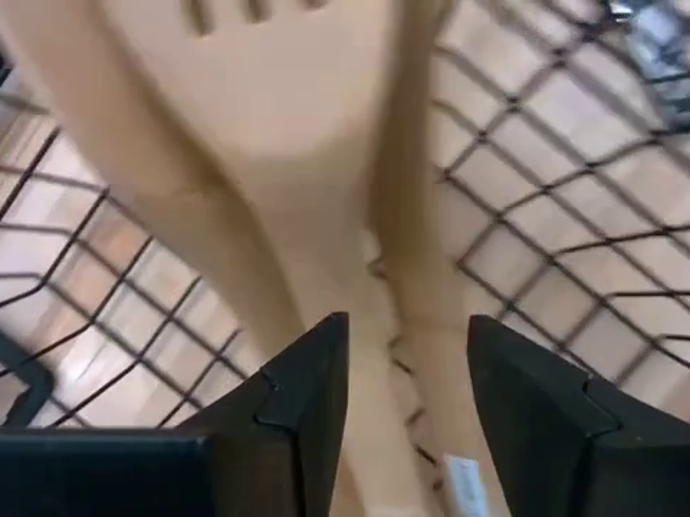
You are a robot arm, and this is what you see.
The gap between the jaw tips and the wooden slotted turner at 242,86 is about 66 millimeters.
